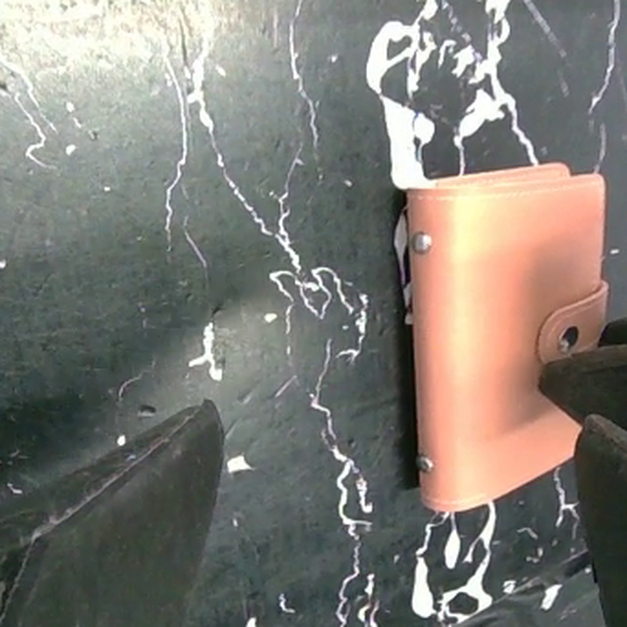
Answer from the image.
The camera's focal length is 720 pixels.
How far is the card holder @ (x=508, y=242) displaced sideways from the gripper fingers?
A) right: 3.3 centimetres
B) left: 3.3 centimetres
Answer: A)
